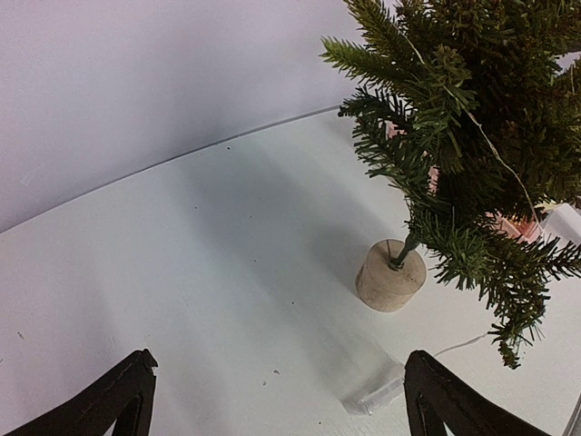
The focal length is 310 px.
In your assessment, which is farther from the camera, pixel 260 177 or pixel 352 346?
pixel 260 177

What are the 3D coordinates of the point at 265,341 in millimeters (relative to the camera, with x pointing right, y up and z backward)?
(-18, -137, -311)

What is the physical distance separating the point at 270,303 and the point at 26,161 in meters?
0.402

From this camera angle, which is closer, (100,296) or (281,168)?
(100,296)

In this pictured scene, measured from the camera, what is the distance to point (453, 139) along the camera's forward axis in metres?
0.136

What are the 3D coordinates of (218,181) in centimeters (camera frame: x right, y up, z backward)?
(-9.7, 4.8, -46.4)

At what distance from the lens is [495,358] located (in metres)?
0.298

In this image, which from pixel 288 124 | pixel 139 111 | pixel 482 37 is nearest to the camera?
pixel 482 37

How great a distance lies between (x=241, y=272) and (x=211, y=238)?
6.4 centimetres

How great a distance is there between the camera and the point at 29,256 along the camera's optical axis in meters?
0.339

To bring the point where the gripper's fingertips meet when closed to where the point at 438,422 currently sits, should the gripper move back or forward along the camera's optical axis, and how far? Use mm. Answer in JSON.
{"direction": "back", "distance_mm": 19}

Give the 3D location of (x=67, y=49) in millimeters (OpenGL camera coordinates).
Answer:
(-272, 208, -290)

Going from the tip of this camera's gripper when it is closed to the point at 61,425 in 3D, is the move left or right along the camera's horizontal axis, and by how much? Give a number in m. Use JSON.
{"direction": "left", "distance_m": 0.050}

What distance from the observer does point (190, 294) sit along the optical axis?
33.9 centimetres

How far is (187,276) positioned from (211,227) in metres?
0.079

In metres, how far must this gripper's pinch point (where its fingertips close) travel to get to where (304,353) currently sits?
0.234

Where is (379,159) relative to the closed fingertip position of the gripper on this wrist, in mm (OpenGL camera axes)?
(54, 82, -70)

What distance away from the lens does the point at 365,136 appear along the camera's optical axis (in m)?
0.161

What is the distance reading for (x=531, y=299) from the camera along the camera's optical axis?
0.131 m

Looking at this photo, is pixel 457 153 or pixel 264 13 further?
pixel 264 13

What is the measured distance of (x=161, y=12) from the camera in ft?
1.099

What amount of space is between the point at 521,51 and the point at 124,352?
40.3 centimetres

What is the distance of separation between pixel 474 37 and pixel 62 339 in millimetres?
447

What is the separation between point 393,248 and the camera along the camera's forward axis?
1.125ft

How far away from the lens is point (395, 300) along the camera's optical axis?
0.321 meters

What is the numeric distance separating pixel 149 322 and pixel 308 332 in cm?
17.8

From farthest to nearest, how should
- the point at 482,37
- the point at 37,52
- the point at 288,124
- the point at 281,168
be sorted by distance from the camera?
the point at 288,124
the point at 281,168
the point at 37,52
the point at 482,37
